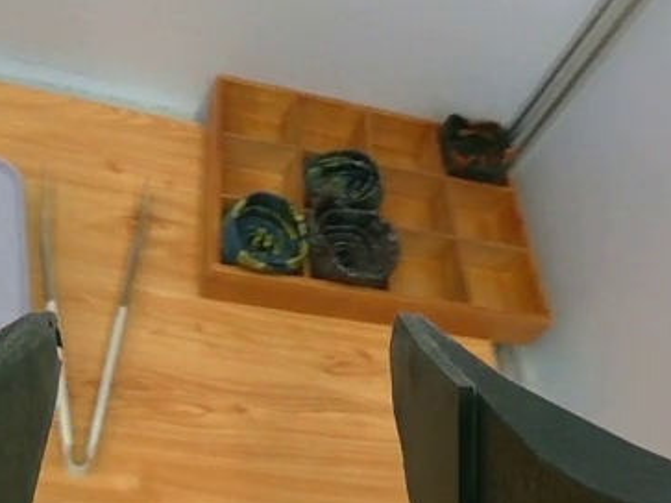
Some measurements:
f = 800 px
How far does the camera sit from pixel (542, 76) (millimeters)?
901mm
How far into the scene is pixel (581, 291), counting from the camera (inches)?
31.9in
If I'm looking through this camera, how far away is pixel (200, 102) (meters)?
0.882m
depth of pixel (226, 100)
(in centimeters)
84.9cm
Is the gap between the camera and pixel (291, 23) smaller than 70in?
yes
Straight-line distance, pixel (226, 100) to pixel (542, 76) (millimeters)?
350mm
